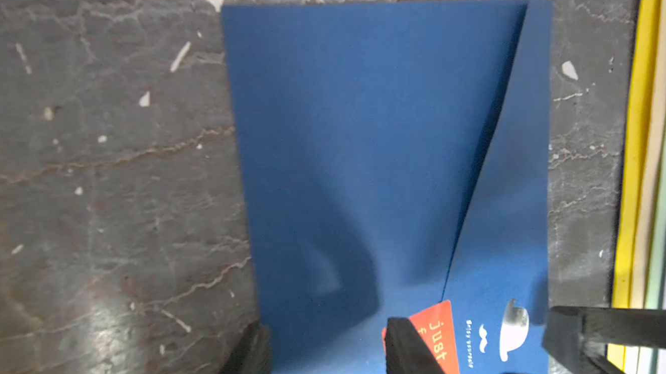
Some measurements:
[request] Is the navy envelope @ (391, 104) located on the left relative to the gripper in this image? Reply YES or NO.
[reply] NO
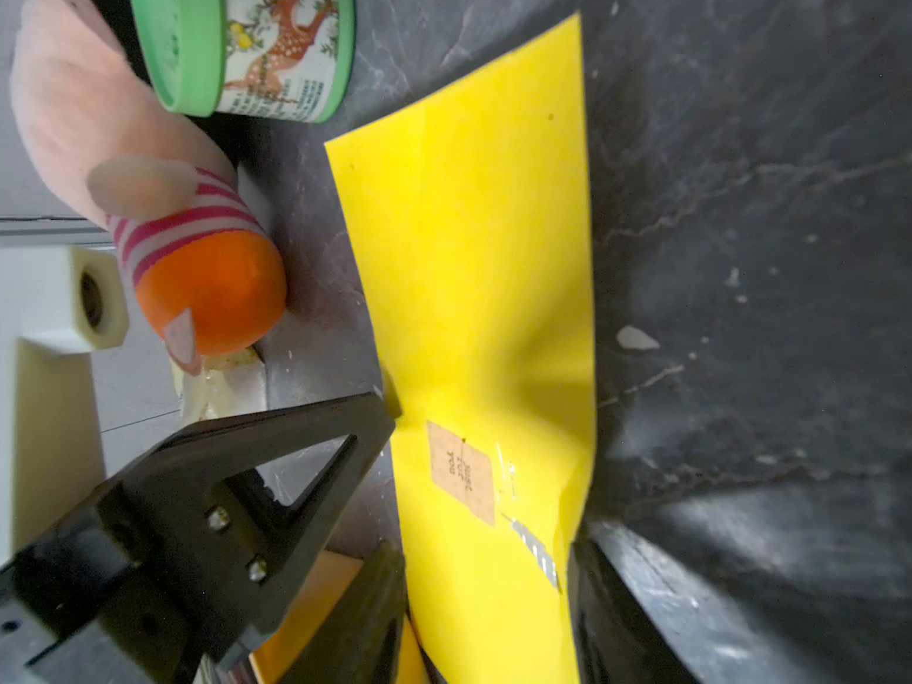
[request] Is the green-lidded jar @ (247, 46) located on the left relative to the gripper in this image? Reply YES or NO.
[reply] YES
